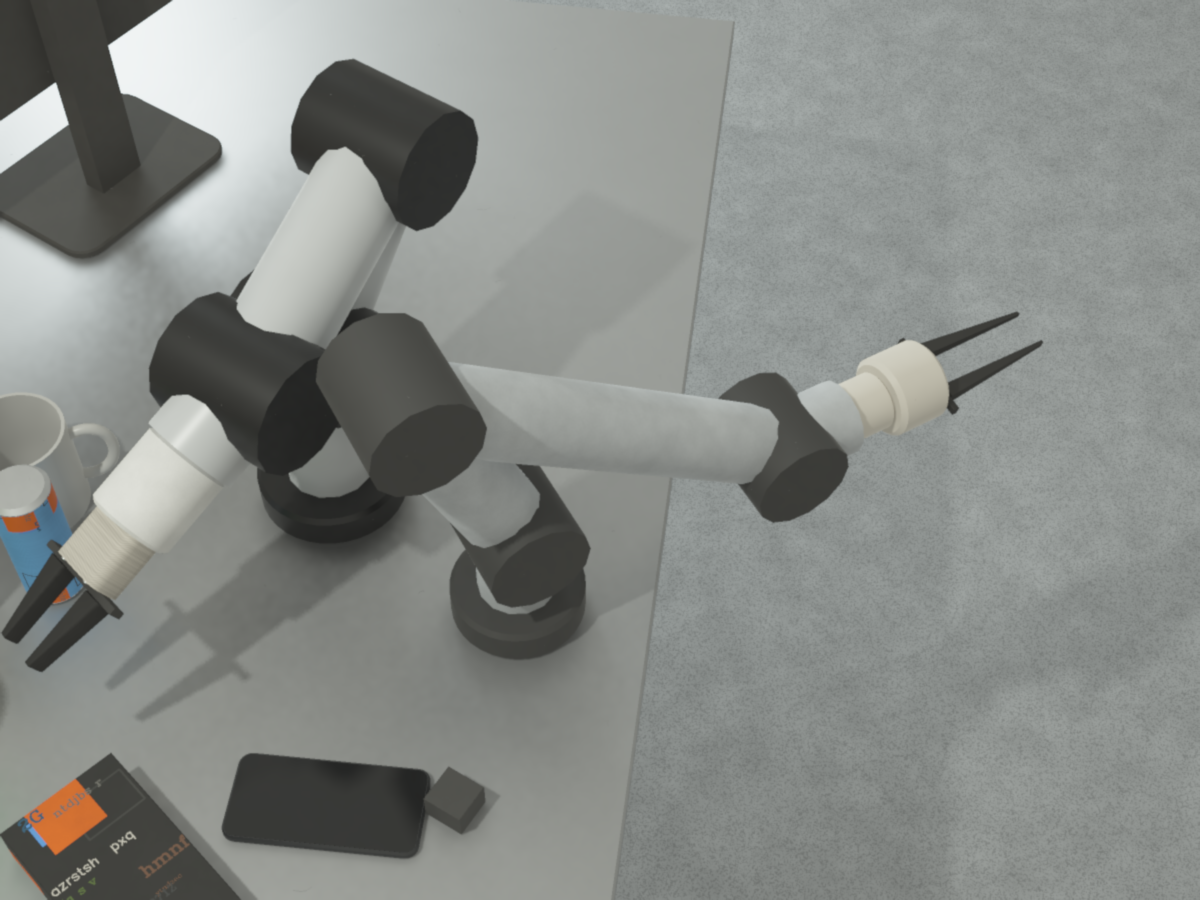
The camera's distance to the can at 32,523 comes out to 4.3 ft.
From the phone at 327,805 to the surface at 848,368 it is 5.2 ft.
In this photo, of the surface at 848,368 and the surface at 823,395, the more distant one is the surface at 848,368.
By my estimate, the block at 454,800 is 4.1 ft from the camera.
The distance from the can at 32,523 to the block at 454,800 is 1.3 ft.
By my estimate, the phone at 327,805 is 4.2 ft from the camera.
Looking through the camera, the surface at 1150,716 is about 7.4 ft away.
The straight-line distance between the surface at 289,164 and the surface at 1150,716 is 4.5 ft.
